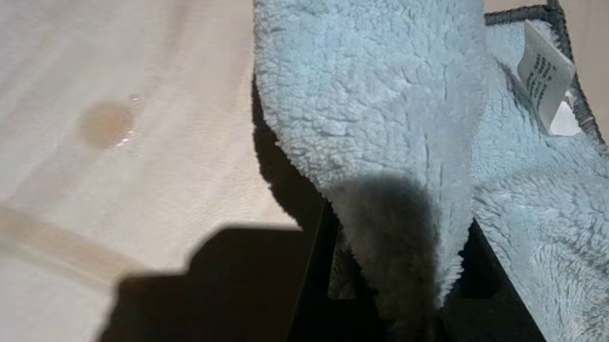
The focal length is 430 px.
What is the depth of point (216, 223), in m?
0.12
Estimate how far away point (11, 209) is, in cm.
11.3
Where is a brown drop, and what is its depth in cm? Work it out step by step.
Pixel: (106, 122)
Opposite edges: (88, 145), (124, 104)
Apparent size = sqrt((124 - 88)^2 + (145 - 104)^2) = 55 px
True size: about 1.5 cm
Distance = focal length * true size / apparent size = 430 * 1.5 / 55 = 11.7 cm
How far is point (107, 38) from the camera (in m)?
0.13
